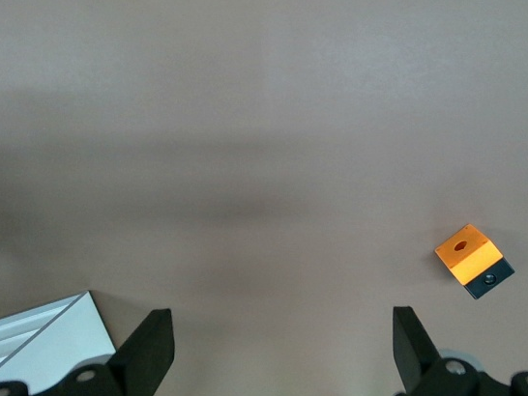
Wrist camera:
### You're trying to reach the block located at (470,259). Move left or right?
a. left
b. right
b. right

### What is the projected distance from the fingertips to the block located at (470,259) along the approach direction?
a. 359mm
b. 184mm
a. 359mm

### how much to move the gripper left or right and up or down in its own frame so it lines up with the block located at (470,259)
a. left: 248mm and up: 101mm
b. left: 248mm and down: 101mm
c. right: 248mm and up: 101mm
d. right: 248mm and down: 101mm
d. right: 248mm and down: 101mm

